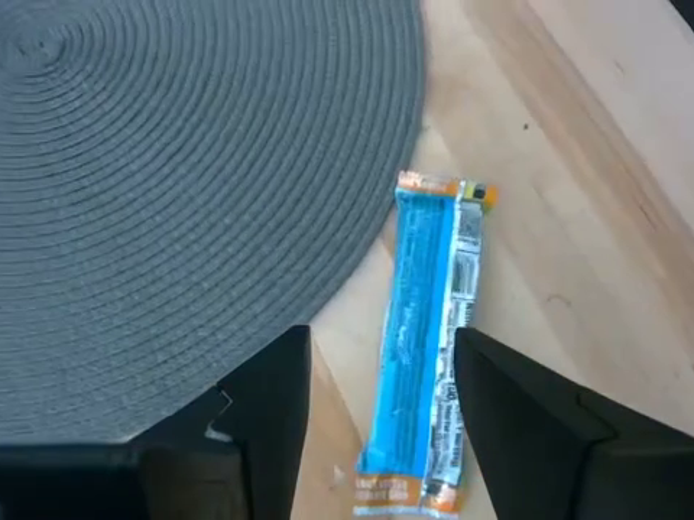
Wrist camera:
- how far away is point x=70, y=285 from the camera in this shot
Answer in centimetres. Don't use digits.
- Nineteen centimetres.
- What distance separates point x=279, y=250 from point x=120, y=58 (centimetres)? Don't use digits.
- Twelve centimetres.
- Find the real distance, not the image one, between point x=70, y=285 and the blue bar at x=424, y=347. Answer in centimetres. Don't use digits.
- Fifteen centimetres.
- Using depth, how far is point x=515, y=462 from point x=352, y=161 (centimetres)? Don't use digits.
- Sixteen centimetres.
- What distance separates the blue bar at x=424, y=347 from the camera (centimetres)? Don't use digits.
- Eighteen centimetres.
